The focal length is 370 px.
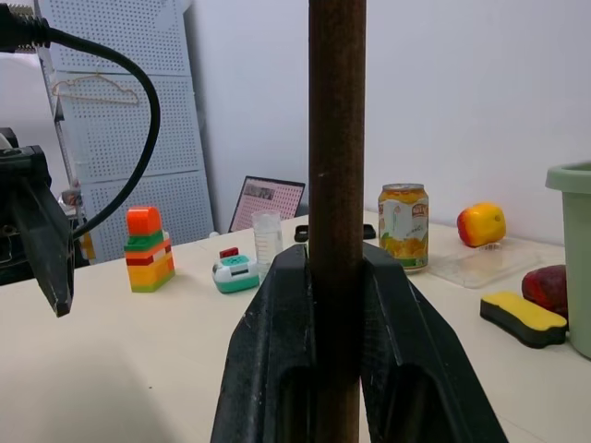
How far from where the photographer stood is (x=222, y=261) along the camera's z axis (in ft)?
1.780

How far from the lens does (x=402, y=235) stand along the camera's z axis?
21.15 inches

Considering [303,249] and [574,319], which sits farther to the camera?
[574,319]

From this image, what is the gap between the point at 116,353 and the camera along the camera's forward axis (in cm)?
38.5

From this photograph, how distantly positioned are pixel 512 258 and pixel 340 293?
0.576m

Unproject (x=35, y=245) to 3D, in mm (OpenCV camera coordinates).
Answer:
(-108, 9, 155)

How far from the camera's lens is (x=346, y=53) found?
0.231 ft

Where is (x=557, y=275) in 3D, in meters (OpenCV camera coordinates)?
(0.285, 0.055, 0.386)

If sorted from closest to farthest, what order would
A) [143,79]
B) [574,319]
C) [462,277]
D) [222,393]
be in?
[222,393], [143,79], [574,319], [462,277]

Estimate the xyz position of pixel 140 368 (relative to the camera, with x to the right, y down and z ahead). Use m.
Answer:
(-0.147, 0.143, 0.358)

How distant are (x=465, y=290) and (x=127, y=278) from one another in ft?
1.684

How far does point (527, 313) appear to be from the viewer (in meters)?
0.366

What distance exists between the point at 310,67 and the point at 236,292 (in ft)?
1.578

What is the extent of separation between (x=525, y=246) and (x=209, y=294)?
20.19 inches

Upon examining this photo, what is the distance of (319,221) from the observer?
0.255 ft

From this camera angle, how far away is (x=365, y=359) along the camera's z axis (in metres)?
0.072

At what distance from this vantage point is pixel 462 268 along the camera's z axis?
0.534 metres

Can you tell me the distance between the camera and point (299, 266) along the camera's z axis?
3.02 inches

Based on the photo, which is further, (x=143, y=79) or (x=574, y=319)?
(x=574, y=319)

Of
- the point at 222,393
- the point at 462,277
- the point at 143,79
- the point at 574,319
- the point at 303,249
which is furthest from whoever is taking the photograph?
the point at 462,277

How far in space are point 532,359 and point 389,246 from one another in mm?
249

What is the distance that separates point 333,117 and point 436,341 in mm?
46
